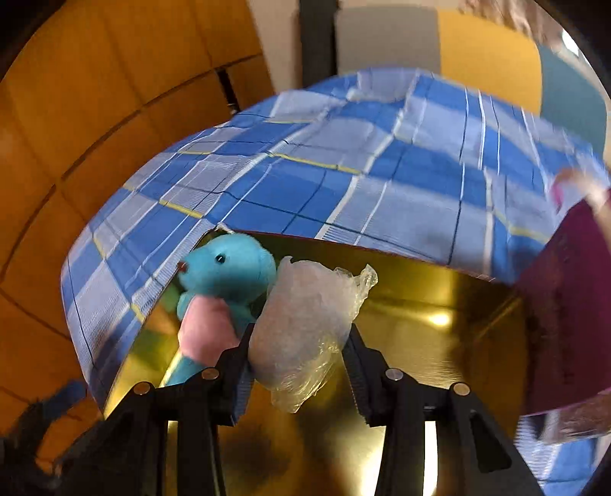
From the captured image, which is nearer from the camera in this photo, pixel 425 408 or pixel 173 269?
pixel 425 408

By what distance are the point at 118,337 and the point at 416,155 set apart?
47.7 centimetres

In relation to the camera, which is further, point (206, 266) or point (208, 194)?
point (208, 194)

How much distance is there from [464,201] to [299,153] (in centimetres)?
25.3

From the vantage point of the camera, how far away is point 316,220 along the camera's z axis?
25.4cm

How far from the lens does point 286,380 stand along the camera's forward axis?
0.292 feet

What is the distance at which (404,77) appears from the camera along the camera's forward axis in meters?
0.388

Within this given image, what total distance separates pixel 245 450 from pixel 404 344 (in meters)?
0.147

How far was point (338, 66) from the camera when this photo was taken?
62.8cm

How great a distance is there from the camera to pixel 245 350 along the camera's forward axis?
89 mm

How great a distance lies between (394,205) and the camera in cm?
24.1

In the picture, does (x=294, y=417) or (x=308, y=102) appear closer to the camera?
(x=294, y=417)

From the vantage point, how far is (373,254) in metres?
0.156

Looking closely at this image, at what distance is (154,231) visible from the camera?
323 millimetres

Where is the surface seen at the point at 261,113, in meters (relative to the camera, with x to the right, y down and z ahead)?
(-0.104, -0.409, 0.522)

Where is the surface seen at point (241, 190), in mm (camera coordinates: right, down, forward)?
(-84, -108, 314)

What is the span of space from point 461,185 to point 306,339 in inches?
11.37
